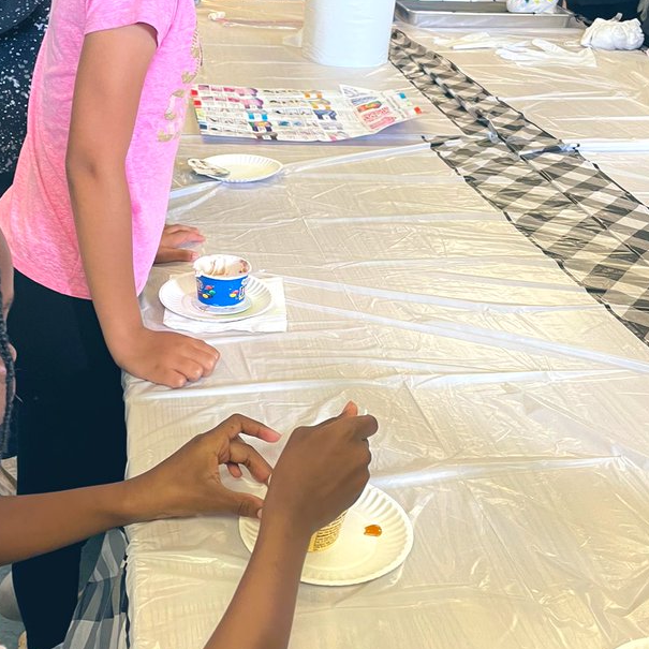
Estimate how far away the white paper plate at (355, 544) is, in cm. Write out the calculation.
Opposite edges: (248, 551), (406, 512)
Physical size ~ 12.7 cm
Size in pixels = sqrt((406 - 248)**2 + (551 - 512)**2) = 163 px
Focal length ~ 900 px
Distance = focal length * physical size / size in pixels = 900 * 12.7 / 163 = 70.1 cm
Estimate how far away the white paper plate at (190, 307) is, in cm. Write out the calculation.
Opposite edges: (158, 298), (274, 299)
Physical size ~ 13.3 cm
Size in pixels = sqrt((274 - 158)**2 + (299 - 298)**2) = 116 px
Distance = focal length * physical size / size in pixels = 900 * 13.3 / 116 = 103.2 cm
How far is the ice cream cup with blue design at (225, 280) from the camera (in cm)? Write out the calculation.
Opposite edges: (221, 255), (221, 311)
Physical size ~ 6.3 cm
Size in pixels = 311 - 255 = 56 px
Distance = focal length * physical size / size in pixels = 900 * 6.3 / 56 = 101.2 cm
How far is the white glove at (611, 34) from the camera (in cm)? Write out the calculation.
Opposite edges: (582, 35), (643, 36)
Physical size ~ 15.4 cm
Size in pixels = sqrt((643 - 582)**2 + (36 - 35)**2) = 61 px
Distance = focal length * physical size / size in pixels = 900 * 15.4 / 61 = 227.2 cm
